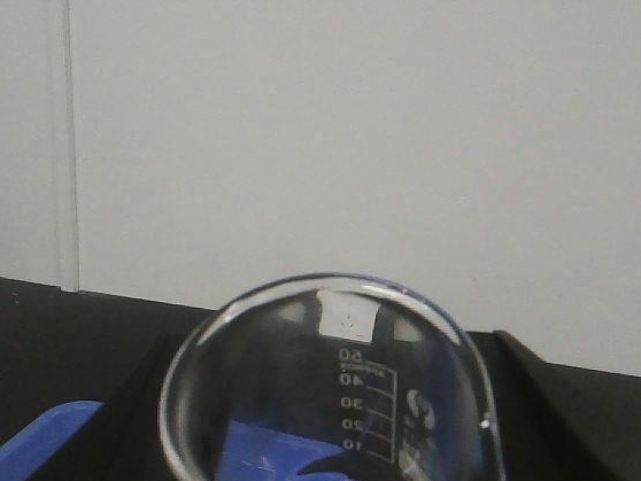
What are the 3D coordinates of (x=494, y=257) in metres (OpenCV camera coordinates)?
(0.253, 0.025, 0.824)

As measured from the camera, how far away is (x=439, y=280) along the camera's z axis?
0.852 m

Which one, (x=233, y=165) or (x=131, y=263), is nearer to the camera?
(x=233, y=165)

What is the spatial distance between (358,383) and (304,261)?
0.782 metres

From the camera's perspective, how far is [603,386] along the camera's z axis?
30.61 inches

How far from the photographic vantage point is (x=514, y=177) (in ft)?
2.595

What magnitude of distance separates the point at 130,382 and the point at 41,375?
0.707 metres

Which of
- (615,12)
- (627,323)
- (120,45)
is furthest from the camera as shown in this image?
(120,45)

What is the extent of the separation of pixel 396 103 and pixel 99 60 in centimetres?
47.5

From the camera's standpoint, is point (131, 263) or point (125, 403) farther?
point (131, 263)

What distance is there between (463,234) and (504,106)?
0.623 feet

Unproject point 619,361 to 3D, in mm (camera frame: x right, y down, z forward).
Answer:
(429, 173, 817)

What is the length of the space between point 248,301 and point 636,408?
768mm

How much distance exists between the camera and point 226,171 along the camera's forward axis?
2.928ft

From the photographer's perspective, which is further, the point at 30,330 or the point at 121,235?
the point at 121,235

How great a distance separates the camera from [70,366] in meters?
0.738

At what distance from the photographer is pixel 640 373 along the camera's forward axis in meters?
0.812

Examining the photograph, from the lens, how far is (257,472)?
11.5 cm

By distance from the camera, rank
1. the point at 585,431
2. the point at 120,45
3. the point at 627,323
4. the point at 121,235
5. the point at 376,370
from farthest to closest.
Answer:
the point at 121,235 > the point at 120,45 > the point at 627,323 > the point at 376,370 > the point at 585,431

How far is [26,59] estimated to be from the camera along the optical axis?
3.041ft

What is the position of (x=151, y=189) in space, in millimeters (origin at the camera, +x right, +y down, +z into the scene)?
(-277, -83, 932)

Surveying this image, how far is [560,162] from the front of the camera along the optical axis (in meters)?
0.772

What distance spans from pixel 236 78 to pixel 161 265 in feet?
1.107
